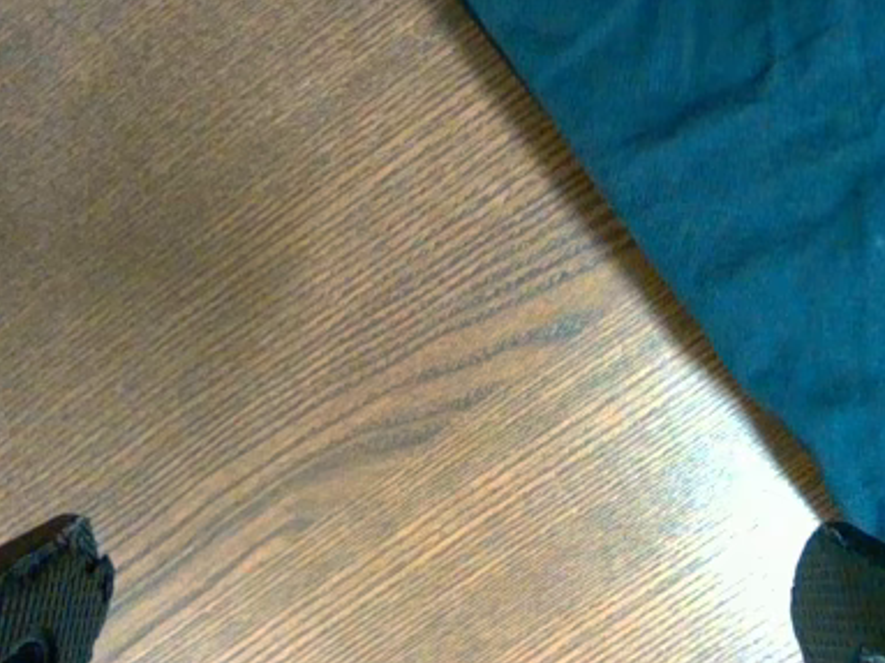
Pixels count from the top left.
| left/right shift for the navy garment located at <853, 65> | 10.0 cm to the right |
| sensor-to-navy garment located at <853, 65> distance | 18.5 cm |
| TCP vertical move in camera frame for the navy garment located at <853, 65> | up |
